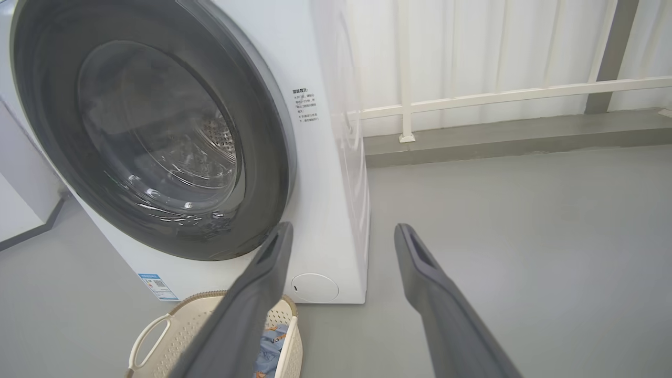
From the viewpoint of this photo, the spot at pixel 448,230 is 79.7 centimeters away.
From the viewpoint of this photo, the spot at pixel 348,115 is 51.6 centimeters away.
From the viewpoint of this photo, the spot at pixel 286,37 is 32.5 centimeters away.
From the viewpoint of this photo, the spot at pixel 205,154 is 48.4 centimeters away.
